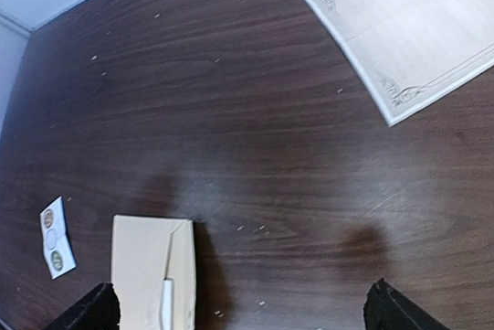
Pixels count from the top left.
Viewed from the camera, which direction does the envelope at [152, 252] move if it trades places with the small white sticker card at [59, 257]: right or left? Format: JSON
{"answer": "left"}
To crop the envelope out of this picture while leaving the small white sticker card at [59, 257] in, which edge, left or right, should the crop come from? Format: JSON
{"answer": "right"}
